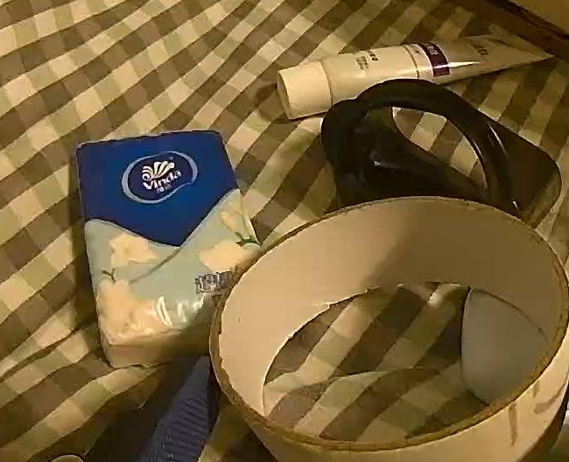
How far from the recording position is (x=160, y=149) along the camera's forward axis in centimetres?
17.0

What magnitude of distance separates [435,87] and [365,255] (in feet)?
0.17

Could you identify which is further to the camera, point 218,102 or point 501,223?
point 218,102

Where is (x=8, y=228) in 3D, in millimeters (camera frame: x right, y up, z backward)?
(-87, 0, -152)

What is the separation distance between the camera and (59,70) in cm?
17.5

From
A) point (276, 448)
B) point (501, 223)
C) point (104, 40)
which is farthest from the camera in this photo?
point (104, 40)

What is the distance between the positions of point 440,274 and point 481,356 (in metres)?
0.03

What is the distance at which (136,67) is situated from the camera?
19.4cm

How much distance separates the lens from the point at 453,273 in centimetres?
14.2

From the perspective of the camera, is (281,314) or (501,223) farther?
(281,314)

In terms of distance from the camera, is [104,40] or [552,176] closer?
[552,176]

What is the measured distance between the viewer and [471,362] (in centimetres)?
13.1

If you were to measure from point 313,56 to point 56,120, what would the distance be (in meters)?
0.11

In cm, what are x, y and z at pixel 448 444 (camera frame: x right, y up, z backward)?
(2.6, -3.6, -8.1)

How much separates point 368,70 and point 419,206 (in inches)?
2.97

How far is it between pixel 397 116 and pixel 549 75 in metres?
0.07

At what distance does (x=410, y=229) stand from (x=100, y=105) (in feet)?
0.38

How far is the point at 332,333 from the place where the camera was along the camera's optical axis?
0.508 ft

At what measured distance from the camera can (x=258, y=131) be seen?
0.20m

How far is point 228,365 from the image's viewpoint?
0.12 metres

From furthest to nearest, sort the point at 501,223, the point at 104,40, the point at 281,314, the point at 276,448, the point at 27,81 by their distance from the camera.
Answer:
the point at 104,40, the point at 27,81, the point at 281,314, the point at 501,223, the point at 276,448

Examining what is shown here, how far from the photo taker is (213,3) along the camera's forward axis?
8.85 inches

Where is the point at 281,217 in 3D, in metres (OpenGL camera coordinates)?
(-0.001, 0.005, -0.181)
